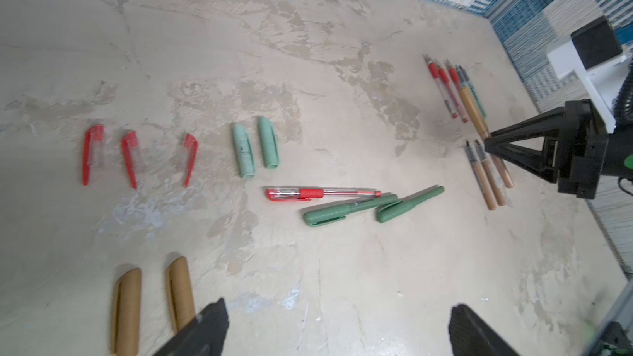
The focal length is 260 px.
Lateral shift needed to align the end effector with the loose bronze caps at <127, 312>? [cm] Answer: 15.7 centimetres left.
From the tips of the fingers, how far forward along the approach axis is the loose bronze caps at <127, 312>? [cm] Answer: 7.1 centimetres more.
